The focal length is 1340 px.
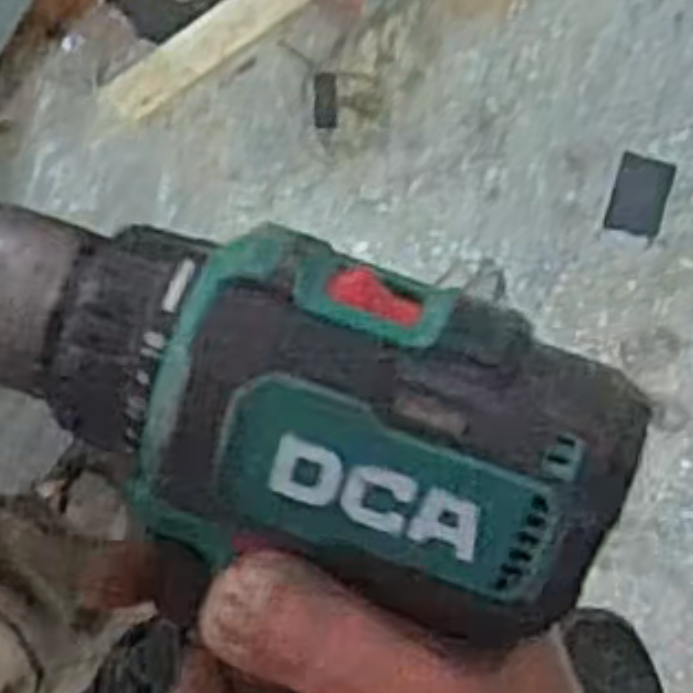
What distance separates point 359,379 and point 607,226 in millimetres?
1017

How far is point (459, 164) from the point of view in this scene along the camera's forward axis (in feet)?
4.080

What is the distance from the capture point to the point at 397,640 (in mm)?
279

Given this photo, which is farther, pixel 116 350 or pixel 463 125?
pixel 463 125

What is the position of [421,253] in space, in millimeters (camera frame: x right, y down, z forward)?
(69, -84, 1238)

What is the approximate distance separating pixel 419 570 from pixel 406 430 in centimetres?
3.1

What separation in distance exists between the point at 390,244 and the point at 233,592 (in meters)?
0.968

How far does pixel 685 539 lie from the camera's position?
3.991 feet

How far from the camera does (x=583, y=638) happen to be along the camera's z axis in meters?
1.228

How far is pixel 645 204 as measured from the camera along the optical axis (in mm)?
1240

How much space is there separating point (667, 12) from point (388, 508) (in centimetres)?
106.0

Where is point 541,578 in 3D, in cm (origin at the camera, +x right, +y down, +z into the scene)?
(3.9, 4.7, 26.8)

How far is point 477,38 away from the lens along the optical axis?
1239 millimetres

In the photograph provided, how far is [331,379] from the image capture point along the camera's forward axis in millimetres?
262

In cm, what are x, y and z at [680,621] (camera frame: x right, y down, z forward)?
(30.6, 25.1, 121.6)

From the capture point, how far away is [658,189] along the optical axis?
1.241 meters

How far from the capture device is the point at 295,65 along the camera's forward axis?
4.040 feet

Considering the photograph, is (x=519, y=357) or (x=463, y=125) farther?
(x=463, y=125)

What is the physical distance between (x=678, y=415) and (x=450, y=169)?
11.99 inches

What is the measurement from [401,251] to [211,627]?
38.10 inches

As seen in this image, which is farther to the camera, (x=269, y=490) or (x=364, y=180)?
(x=364, y=180)
